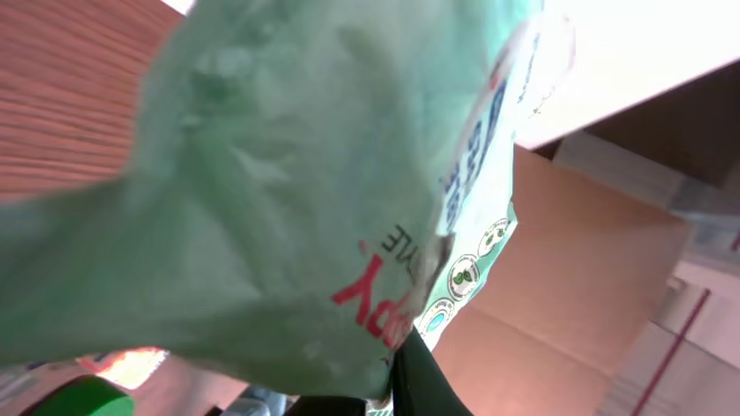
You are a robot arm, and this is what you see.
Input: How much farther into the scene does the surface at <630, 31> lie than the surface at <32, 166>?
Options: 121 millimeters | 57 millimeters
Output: 121 millimeters
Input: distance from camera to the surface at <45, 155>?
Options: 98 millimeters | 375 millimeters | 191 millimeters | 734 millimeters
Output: 191 millimeters
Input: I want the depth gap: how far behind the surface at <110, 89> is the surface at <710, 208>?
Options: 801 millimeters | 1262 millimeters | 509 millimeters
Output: 801 millimeters
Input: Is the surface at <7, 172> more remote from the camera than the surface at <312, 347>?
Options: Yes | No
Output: Yes
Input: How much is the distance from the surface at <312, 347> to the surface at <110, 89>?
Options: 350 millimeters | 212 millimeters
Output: 212 millimeters
